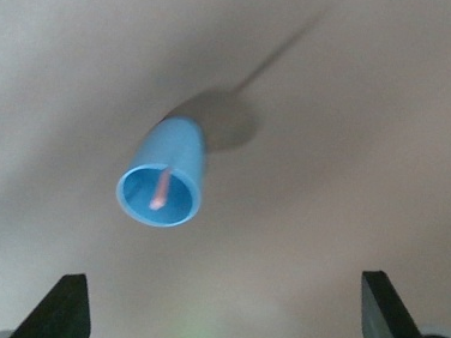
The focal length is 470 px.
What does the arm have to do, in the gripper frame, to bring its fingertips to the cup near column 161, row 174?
Move the gripper 0.075m left, 0.032m down and 0.263m forward.
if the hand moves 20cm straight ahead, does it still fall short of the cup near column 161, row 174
Yes.
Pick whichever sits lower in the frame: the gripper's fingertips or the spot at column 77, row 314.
In the frame, the spot at column 77, row 314 appears lower than the gripper's fingertips.
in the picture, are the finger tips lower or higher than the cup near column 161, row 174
In the picture, the finger tips appear lower than the cup near column 161, row 174.
